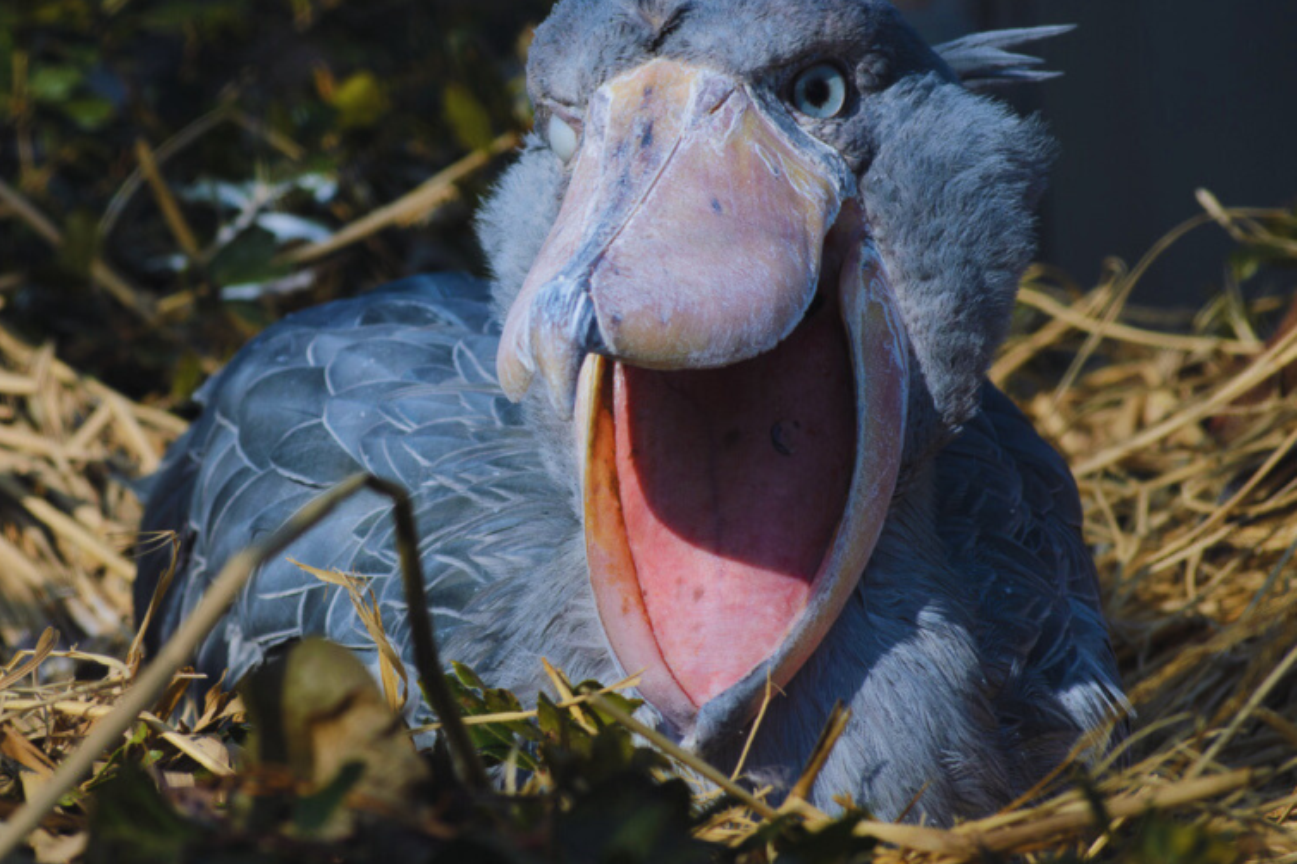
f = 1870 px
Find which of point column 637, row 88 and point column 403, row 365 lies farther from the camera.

point column 403, row 365

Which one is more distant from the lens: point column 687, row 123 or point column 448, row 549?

point column 448, row 549

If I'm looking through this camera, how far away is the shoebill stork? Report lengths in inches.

approximately 30.9 inches

